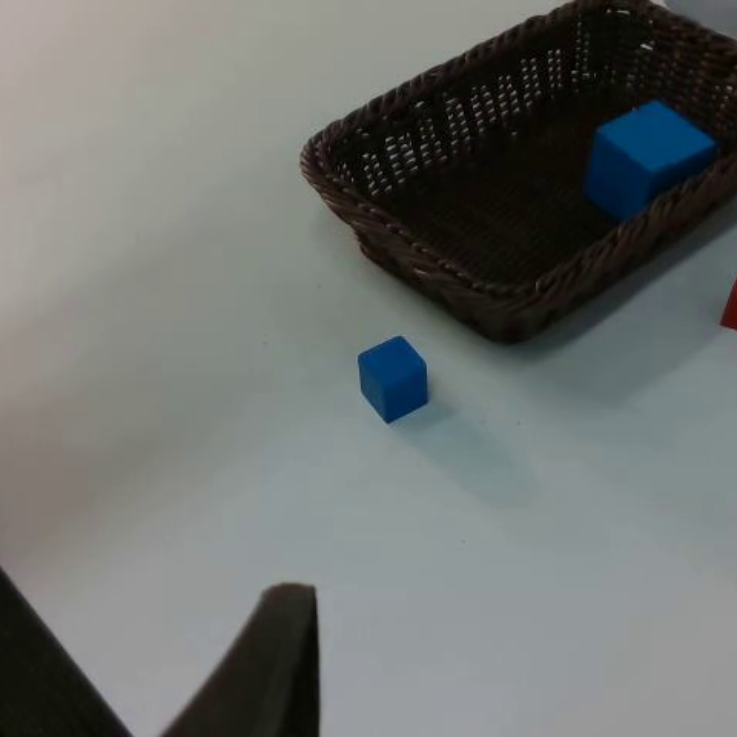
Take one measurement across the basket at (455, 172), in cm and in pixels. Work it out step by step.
Physical size ≈ 27.8 cm
Opposite edges: (380, 263), (726, 38)
Size in the image = √((726 − 380)² + (263 − 38)²) = 413 px
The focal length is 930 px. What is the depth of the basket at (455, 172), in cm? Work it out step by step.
Distance = focal length × physical size ÷ size in the image = 930 × 27.8 ÷ 413 = 62.6 cm
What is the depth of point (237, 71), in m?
0.754
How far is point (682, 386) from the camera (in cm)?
51.7
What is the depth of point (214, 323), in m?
0.565
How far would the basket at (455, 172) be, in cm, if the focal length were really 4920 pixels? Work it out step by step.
Distance = focal length × physical size ÷ size in the image = 4920 × 27.8 ÷ 413 = 331.2 cm
